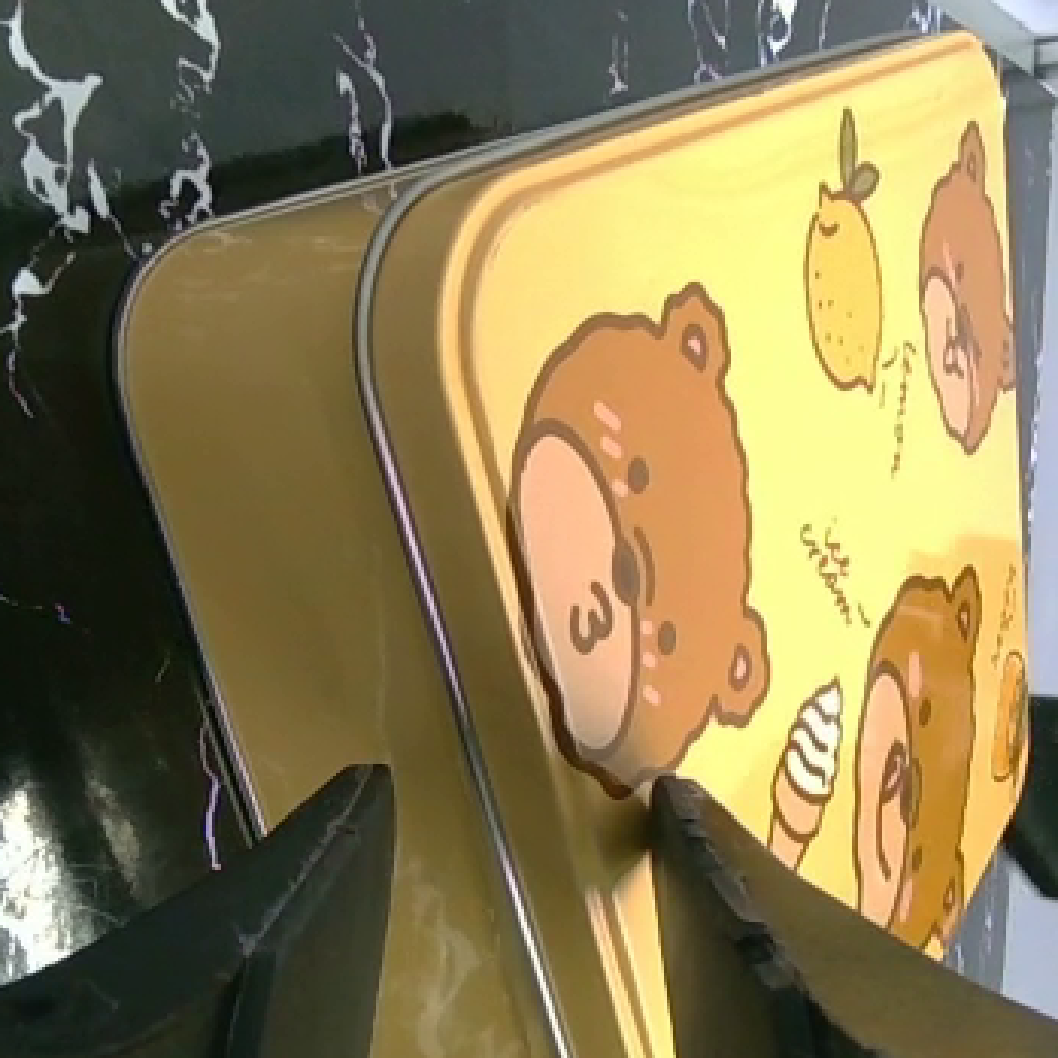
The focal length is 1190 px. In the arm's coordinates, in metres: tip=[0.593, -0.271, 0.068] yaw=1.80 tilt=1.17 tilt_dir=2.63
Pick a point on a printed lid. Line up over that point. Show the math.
Printed lid: pixel (713, 480)
Where the gripper would land: (519, 794)
Gap right in the image ~ 0.024 m
Gap up in the image ~ 0.040 m
Image right, in the arm's axes = (cos(yaw), sin(yaw)) = (cos(1.80), sin(1.80)) = (-0.227, 0.974)
Image up, in the arm's axes = (-sin(yaw), cos(yaw)) = (-0.974, -0.227)
Move = gap right * image right + gap up * image up = 0.024 * (-0.227, 0.974) + 0.040 * (-0.974, -0.227) = (-0.044, 0.014) m
Goal = tip + move = (0.593, -0.271) + (-0.044, 0.014) = (0.549, -0.257) m
Length of the move = sqrt((-0.044)**2 + 0.014**2) = 0.046 m
Already lined up (within 0.02 m)? 0.046 >= 0.02, so no
